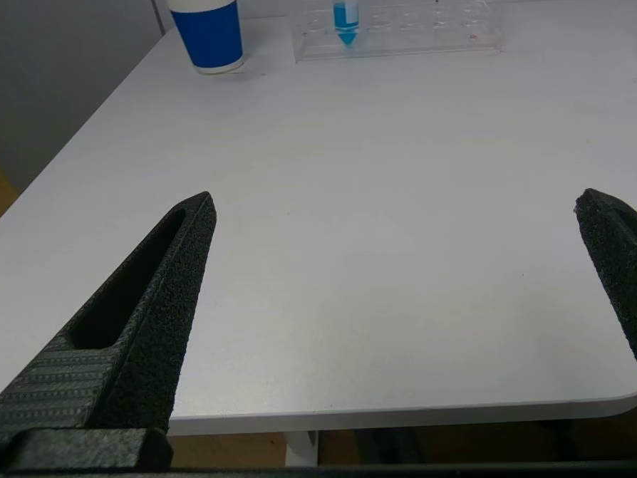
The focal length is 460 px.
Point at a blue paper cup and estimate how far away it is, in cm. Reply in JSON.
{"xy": [203, 6], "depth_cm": 46.9}
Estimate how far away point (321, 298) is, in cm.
27.0
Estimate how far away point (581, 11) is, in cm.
61.3
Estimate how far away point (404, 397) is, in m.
0.221
